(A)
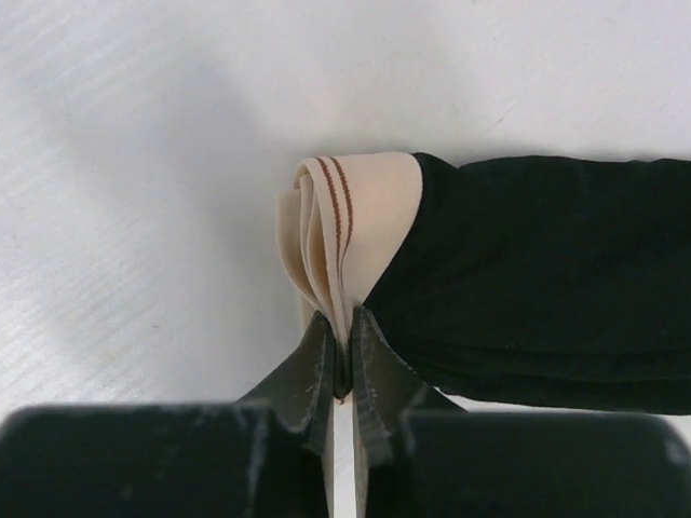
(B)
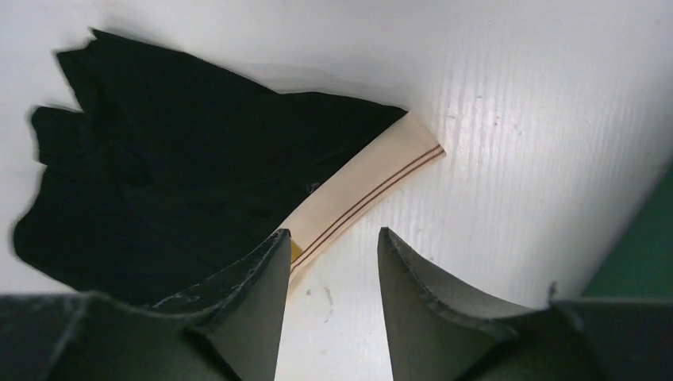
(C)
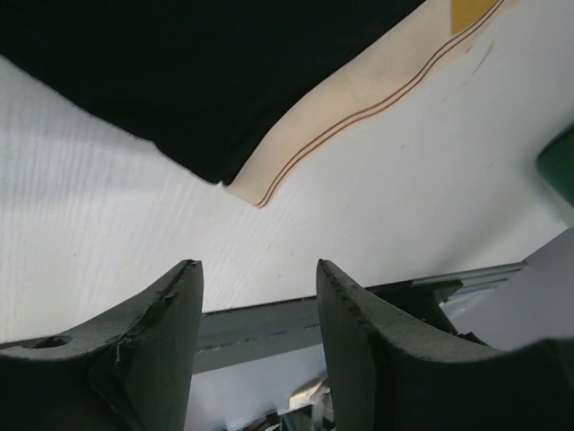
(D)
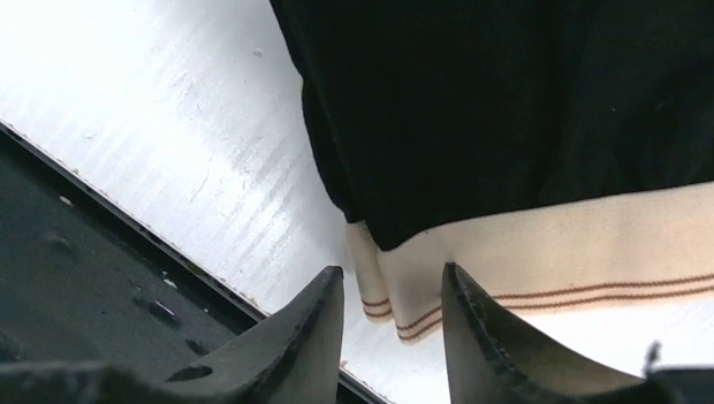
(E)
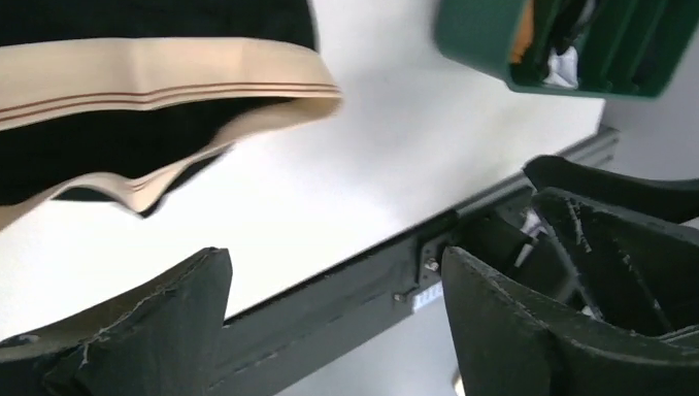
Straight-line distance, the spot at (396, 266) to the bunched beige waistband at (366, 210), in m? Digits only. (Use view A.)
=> 0.026
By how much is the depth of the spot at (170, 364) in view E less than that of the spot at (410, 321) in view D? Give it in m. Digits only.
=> 0.055
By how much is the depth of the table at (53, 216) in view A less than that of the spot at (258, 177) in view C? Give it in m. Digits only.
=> 0.073
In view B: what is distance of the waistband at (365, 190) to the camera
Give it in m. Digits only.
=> 0.234
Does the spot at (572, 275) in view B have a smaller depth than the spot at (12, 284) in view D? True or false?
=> false
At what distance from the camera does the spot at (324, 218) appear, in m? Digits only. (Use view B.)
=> 0.246
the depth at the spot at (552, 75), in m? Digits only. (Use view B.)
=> 0.190
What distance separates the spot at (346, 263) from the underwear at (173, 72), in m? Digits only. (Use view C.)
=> 0.247
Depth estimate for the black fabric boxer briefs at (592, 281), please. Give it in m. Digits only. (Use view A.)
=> 0.168
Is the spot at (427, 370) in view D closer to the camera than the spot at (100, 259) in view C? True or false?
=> true
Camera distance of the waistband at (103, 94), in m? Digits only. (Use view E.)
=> 0.218
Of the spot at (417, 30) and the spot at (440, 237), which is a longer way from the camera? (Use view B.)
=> spot at (440, 237)
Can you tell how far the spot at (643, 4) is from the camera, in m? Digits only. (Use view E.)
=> 0.425
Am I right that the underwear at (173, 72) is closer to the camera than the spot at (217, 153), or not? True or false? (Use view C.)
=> true
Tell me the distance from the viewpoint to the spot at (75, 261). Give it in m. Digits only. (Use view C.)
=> 0.191
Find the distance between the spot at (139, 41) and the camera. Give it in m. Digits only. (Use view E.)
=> 0.228
